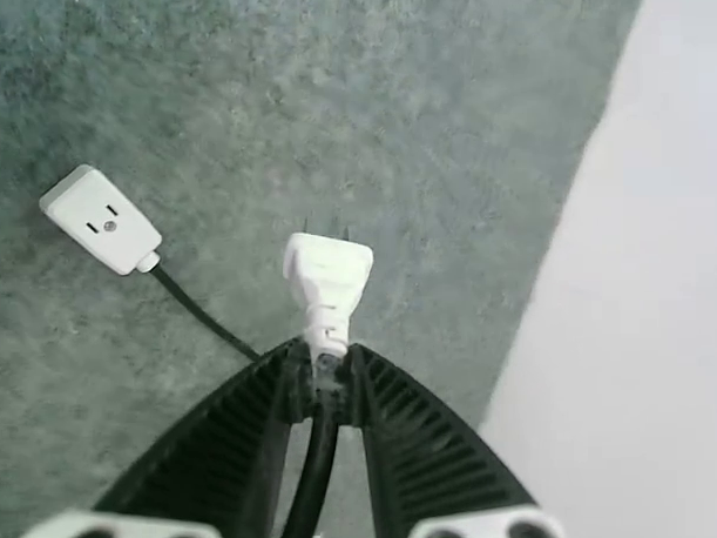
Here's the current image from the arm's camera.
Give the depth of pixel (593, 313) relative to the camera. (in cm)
44.3 cm

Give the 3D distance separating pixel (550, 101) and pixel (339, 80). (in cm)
20.3 cm

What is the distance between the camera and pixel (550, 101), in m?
0.431 m

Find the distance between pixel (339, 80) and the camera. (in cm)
32.0 cm

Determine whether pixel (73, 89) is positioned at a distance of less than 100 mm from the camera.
No

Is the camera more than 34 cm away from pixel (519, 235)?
Yes

